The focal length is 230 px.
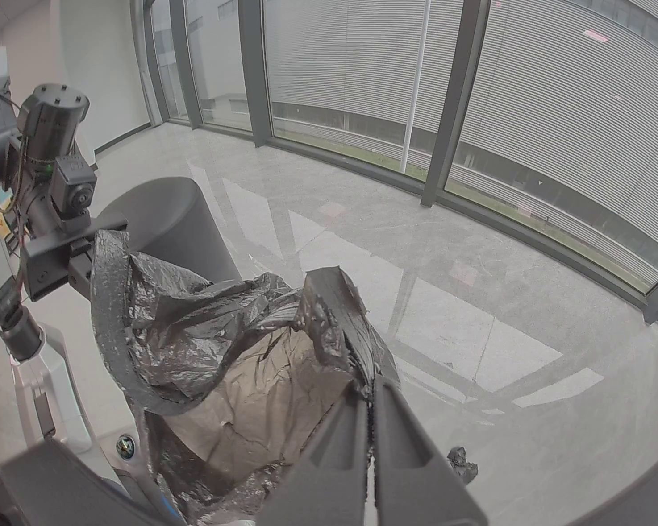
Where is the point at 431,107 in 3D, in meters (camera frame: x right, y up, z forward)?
(0.488, 0.785, 0.941)

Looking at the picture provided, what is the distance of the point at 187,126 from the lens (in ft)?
9.839

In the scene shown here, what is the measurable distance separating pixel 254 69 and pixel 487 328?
2.095 metres

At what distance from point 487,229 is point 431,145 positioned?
54.7 cm

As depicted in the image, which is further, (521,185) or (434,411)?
(521,185)

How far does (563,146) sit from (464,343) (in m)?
0.934

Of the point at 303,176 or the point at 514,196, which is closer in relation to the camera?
the point at 514,196

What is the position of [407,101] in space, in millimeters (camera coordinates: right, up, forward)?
(386, 852, 1005)

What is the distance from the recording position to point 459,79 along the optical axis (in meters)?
0.729

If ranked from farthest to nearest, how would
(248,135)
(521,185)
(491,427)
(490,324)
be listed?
(248,135) → (521,185) → (490,324) → (491,427)

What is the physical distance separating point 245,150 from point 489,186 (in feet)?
6.377

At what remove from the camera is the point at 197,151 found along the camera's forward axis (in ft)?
6.781

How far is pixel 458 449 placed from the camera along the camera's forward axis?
1.337 feet

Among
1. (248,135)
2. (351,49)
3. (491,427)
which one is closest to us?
(491,427)

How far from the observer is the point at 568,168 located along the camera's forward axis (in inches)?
24.61

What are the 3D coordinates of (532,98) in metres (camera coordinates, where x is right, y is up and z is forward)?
(0.803, 0.684, 0.582)

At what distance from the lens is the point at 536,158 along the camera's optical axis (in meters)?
0.717

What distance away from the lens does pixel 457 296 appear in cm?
77.4

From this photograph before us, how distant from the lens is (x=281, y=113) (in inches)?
64.89

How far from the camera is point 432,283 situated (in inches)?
32.52

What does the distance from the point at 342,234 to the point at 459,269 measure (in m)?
0.541

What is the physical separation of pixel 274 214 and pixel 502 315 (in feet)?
3.750

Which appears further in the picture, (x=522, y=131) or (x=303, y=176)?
(x=303, y=176)
